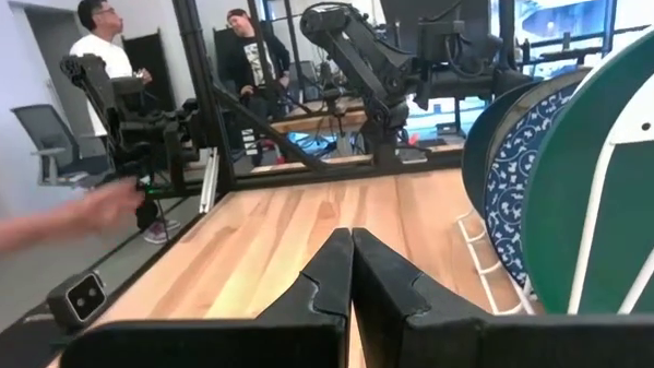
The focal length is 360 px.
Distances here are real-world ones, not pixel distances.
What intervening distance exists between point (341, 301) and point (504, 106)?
16.02 inches

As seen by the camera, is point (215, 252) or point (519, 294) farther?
point (215, 252)

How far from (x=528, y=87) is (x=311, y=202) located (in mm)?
410

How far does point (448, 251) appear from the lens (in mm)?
449

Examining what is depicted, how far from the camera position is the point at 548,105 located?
1.029 feet

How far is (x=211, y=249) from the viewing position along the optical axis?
55.7 centimetres

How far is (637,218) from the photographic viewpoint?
230 millimetres

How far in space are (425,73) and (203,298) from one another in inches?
19.70

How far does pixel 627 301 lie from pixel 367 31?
23.48 inches

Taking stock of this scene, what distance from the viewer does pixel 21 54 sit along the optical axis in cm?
338.6

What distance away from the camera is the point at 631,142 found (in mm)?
220

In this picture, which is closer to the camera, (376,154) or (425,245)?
(425,245)

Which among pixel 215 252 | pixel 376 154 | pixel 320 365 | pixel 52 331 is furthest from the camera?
pixel 376 154

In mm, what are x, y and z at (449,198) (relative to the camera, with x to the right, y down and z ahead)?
(207, 24, 605)

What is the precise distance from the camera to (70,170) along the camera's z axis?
302.3 centimetres

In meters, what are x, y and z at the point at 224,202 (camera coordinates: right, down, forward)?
(-0.218, 0.040, 0.761)

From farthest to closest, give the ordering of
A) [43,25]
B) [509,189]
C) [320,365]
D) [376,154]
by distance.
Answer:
[43,25] > [376,154] > [509,189] > [320,365]

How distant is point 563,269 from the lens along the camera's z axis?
0.249 metres

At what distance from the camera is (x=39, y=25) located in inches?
141.31

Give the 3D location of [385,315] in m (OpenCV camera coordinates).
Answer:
(0.011, 0.025, 0.069)

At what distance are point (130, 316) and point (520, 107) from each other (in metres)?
0.495

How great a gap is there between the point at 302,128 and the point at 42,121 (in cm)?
231.4

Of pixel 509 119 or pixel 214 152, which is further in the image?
pixel 214 152
